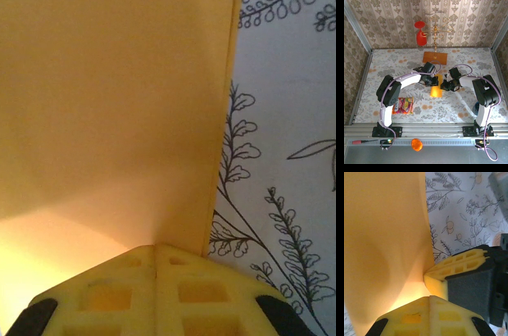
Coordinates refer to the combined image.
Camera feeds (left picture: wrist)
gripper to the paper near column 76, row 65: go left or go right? left
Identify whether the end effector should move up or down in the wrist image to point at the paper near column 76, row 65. up
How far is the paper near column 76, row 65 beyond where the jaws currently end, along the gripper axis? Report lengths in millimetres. about 23 mm
